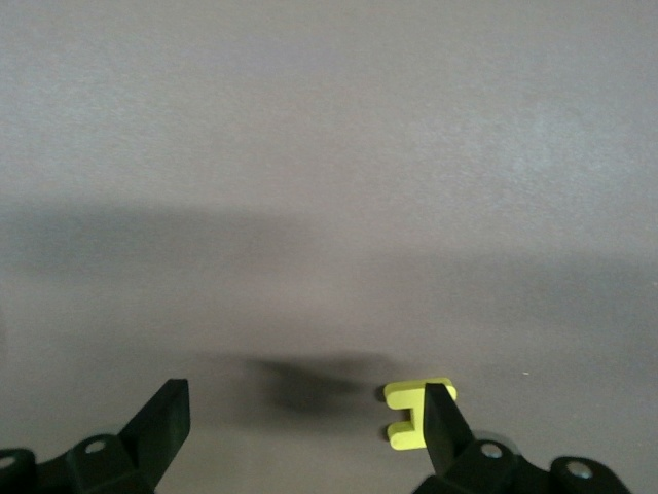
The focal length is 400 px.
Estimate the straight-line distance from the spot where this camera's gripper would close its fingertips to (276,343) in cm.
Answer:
2.9

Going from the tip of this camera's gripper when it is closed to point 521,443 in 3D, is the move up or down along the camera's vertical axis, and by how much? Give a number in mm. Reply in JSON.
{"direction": "down", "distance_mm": 27}

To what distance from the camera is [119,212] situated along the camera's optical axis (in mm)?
169

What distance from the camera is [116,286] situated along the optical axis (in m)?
0.17

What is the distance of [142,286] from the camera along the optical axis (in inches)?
6.80

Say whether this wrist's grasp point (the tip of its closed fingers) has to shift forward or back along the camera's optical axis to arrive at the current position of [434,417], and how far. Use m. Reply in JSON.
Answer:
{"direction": "back", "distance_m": 0.030}

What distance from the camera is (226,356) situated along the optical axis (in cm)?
17.7

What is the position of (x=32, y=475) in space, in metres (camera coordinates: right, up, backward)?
(-0.074, -0.055, -0.098)

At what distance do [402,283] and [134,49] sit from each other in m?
0.15

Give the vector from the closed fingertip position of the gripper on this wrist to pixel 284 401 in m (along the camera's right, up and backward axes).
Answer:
(-0.011, -0.006, -0.016)

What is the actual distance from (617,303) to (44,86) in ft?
0.86

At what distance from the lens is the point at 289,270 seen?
0.568 feet

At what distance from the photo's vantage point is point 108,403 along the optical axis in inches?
7.04

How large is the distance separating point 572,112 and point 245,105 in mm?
138

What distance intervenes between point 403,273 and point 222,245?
0.260ft

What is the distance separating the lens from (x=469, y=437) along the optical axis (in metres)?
0.11

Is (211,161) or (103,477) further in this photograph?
(211,161)

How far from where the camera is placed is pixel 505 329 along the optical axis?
178mm

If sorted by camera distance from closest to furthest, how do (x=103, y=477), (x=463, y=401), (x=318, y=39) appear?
(x=103, y=477)
(x=318, y=39)
(x=463, y=401)

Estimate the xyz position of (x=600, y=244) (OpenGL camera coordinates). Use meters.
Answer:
(0.119, 0.003, -0.174)

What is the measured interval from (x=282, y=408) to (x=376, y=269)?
77 mm

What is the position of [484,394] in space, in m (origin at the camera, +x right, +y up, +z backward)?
(0.070, -0.066, -0.181)

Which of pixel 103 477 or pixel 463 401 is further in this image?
pixel 463 401

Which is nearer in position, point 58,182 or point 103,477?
point 103,477

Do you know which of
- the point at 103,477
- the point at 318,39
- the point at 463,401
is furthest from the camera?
the point at 463,401

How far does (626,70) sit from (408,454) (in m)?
0.19

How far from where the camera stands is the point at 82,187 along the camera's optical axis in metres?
0.17
